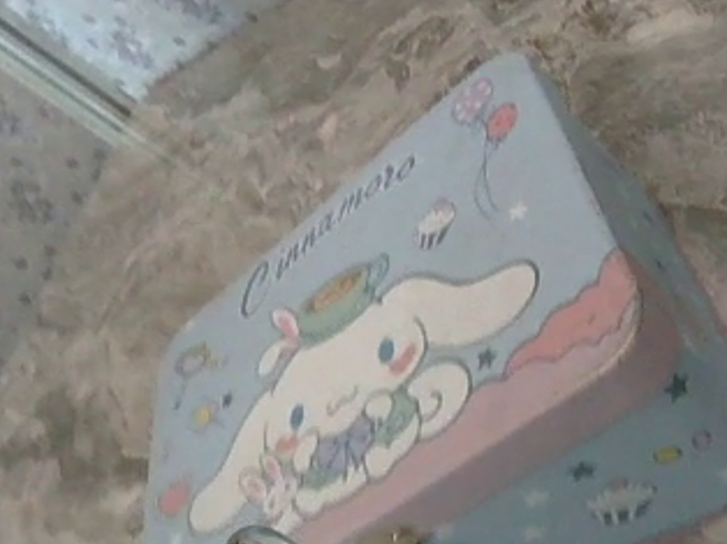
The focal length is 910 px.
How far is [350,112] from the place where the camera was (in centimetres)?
50.4

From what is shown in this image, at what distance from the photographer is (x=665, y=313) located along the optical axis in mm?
194

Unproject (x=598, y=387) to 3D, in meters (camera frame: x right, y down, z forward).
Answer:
(0.048, 0.024, 0.186)

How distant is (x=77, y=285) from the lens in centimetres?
70.2

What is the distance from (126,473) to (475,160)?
12.17 inches

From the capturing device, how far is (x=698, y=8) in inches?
13.16

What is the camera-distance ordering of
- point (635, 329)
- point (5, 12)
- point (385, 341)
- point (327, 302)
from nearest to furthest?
point (635, 329) → point (385, 341) → point (327, 302) → point (5, 12)

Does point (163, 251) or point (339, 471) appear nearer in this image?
point (339, 471)

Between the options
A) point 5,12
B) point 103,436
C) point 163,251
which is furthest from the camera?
point 5,12

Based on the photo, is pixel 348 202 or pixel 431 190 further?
pixel 348 202

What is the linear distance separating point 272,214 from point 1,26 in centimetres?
43.5

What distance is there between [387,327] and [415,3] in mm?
316

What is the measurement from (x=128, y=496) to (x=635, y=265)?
0.340 m

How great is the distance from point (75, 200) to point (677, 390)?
74.4 cm

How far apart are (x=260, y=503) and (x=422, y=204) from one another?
9.6cm

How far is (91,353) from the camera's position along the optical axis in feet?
1.995

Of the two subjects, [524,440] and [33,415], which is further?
[33,415]

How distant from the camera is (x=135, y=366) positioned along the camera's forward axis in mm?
542

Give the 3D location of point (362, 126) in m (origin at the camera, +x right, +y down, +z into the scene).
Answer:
(-0.001, -0.078, 0.486)

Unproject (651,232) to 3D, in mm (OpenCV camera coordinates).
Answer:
(81, -11, 255)

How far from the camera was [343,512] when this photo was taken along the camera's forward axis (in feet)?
0.721

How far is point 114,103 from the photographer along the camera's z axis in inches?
33.61

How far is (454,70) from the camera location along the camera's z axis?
1.460 feet
